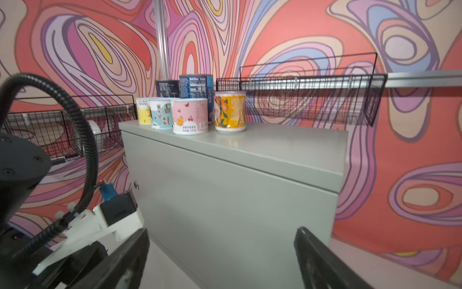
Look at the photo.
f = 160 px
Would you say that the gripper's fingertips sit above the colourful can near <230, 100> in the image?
No.
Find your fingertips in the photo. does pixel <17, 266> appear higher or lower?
Pixel <17, 266> is lower in the photo.
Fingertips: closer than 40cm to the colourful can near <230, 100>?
yes
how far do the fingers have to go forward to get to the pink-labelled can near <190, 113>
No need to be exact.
Close to 24cm.
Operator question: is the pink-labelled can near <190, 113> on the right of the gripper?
no
